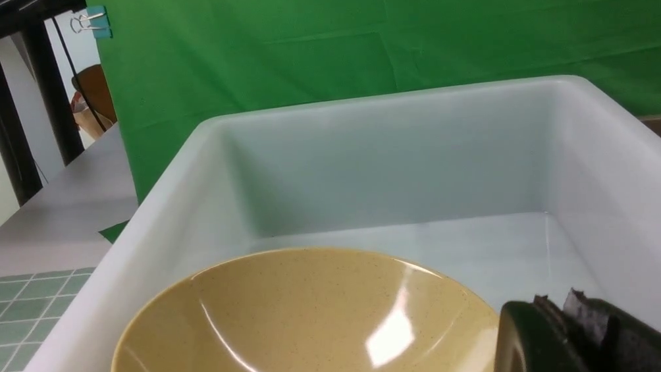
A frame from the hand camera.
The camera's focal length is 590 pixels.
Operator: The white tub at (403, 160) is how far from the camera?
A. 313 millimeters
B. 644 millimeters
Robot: B.
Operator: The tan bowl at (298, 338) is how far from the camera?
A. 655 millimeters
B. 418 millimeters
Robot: B.
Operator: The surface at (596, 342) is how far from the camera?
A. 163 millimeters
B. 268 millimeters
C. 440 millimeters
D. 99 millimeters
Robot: D.
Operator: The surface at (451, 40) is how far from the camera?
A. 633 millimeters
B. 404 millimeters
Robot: A.
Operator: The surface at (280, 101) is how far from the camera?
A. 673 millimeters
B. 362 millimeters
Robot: A.
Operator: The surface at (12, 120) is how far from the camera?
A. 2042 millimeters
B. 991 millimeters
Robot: B.
